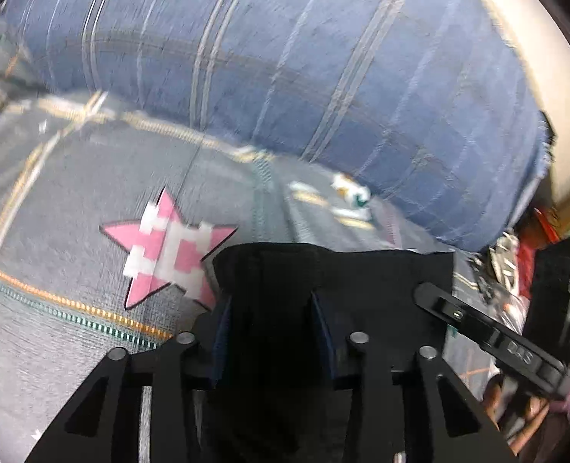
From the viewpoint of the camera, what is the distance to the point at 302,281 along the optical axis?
117 mm

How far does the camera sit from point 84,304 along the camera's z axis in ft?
0.34

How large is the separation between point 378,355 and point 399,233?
0.980ft

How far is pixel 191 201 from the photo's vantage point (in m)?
0.18

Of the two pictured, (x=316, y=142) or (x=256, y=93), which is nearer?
(x=256, y=93)

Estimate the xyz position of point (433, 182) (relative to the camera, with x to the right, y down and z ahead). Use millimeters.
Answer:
(246, -80, 328)

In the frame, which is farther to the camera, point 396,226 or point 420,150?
point 396,226

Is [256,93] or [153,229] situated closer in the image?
[153,229]

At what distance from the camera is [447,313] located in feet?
0.40

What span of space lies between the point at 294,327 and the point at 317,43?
10.20 inches

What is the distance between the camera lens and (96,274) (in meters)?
0.12

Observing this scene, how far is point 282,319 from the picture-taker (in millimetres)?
109

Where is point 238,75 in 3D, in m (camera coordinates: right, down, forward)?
(-0.047, -0.166, 0.208)

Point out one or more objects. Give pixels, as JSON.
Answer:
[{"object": "grey patterned bedsheet", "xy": [61, 356]}]

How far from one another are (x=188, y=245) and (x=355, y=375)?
0.14m

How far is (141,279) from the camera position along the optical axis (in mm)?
134

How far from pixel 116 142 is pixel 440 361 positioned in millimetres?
276

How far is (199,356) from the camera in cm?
6.7
